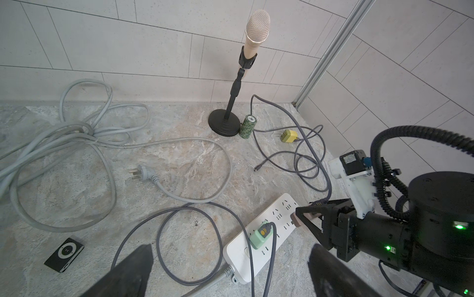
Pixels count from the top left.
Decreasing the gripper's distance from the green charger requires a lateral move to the right.
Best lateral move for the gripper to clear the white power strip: left.
